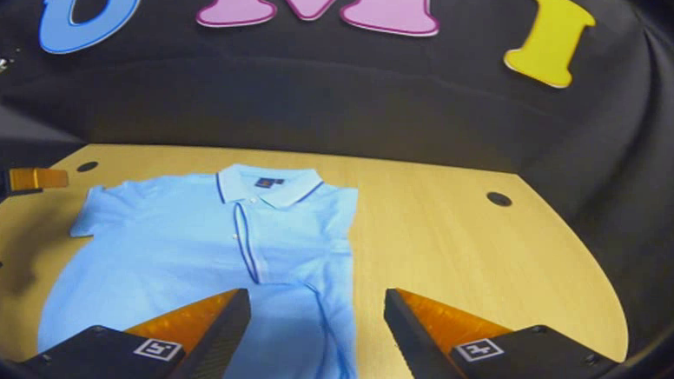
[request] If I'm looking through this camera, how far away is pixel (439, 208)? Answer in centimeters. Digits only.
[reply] 44.1
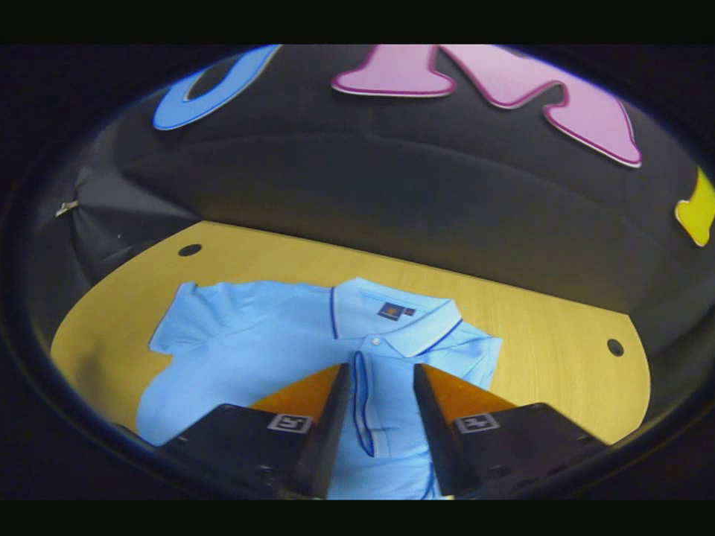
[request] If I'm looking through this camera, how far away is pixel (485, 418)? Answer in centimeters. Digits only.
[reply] 5.5
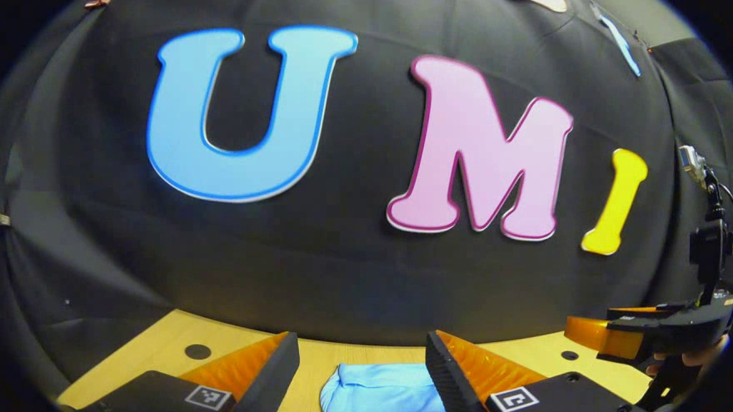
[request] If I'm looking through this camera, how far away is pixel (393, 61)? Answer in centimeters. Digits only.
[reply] 34.3
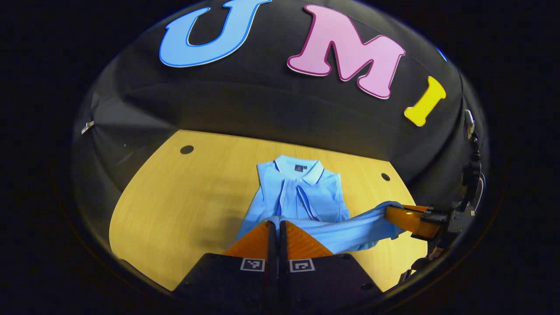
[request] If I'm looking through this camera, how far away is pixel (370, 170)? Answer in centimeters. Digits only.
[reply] 50.9
